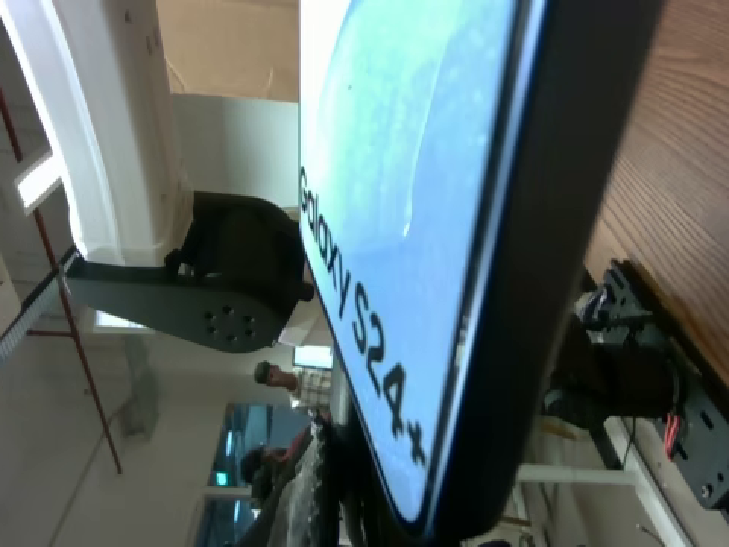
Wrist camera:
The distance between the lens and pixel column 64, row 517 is 3058 mm.
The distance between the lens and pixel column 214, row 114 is 2957 mm.
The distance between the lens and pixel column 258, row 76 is 776 mm.
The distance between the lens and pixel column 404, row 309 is 54 mm.
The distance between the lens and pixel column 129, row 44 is 214 mm.
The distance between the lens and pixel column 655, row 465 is 1590 mm.
